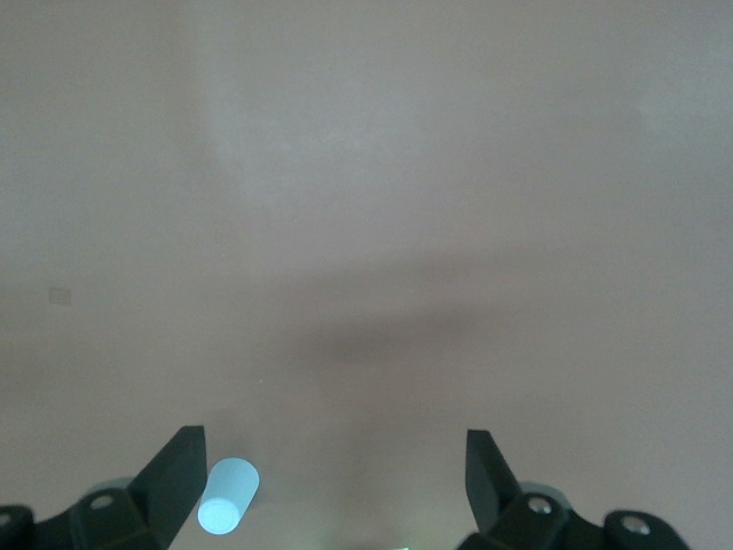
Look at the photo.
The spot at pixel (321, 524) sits 694 millimetres from the camera.
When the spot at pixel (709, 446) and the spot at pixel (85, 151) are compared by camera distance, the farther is the spot at pixel (709, 446).
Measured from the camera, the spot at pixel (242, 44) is 558 millimetres away.
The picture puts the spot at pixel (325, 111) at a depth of 578 millimetres.
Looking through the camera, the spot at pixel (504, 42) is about 567 millimetres away.
